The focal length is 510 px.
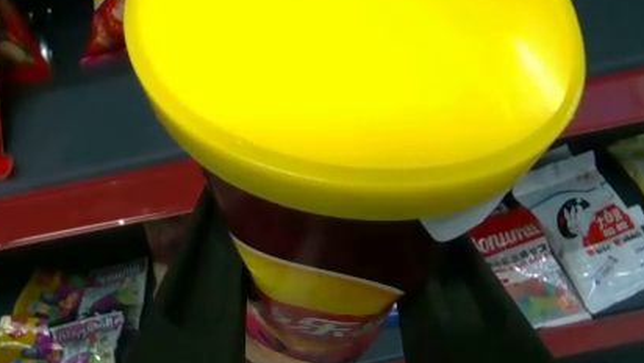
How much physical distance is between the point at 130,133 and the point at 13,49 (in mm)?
188

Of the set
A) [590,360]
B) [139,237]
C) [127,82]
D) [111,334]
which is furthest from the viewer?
[590,360]

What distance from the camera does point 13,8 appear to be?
47.3 centimetres

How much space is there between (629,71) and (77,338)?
2.294 feet

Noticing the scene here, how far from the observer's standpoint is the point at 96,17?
46.3 cm

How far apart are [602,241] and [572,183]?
0.307 feet

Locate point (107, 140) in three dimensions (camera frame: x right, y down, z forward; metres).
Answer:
(-0.166, -0.032, 0.377)

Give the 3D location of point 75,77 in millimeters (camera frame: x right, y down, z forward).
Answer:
(-237, -100, 467)

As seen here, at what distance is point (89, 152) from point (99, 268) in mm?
500

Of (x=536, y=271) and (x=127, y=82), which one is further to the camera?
(x=536, y=271)

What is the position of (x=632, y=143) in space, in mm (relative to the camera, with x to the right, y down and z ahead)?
(511, -62, 876)

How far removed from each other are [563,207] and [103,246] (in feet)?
2.36

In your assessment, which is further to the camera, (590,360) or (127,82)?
(590,360)

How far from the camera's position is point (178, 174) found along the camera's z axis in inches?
13.60

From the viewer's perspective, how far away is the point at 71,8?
1.764 ft

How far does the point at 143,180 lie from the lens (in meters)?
0.34

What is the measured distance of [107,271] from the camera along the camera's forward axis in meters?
0.79

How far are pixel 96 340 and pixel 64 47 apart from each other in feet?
1.32

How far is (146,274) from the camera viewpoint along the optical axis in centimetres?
77.4

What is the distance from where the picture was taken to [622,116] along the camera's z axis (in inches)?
14.70

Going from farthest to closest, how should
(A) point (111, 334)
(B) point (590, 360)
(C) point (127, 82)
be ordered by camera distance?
(B) point (590, 360) → (A) point (111, 334) → (C) point (127, 82)

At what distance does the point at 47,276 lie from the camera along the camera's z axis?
0.78 metres
